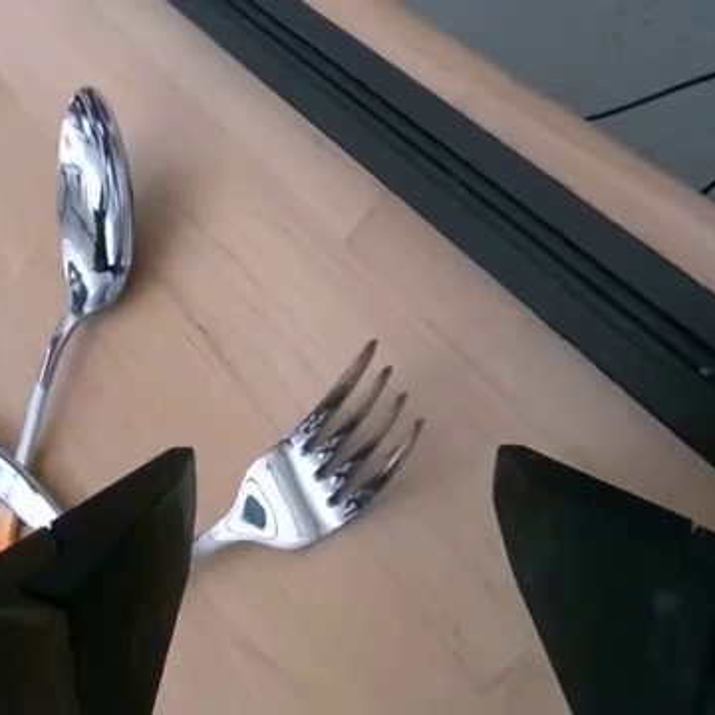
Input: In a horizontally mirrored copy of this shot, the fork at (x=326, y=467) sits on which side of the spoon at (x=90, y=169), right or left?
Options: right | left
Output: left
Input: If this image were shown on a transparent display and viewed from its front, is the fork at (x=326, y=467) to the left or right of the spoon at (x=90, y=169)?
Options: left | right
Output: right
